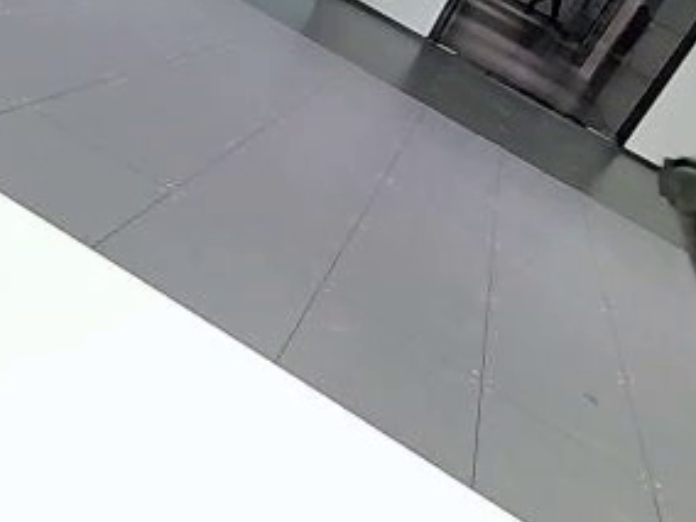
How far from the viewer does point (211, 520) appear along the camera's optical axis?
13.96 inches

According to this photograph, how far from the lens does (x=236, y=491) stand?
0.374m

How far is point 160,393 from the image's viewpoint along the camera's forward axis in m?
0.396

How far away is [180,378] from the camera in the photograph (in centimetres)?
41.1

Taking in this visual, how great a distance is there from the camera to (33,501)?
0.321 metres

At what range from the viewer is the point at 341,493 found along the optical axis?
40.4 cm

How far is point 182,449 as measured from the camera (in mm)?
376

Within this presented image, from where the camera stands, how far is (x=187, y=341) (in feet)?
1.427

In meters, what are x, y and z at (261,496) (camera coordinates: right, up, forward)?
(-0.042, -0.111, 0.378)

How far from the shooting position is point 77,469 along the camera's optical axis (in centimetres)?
34.2
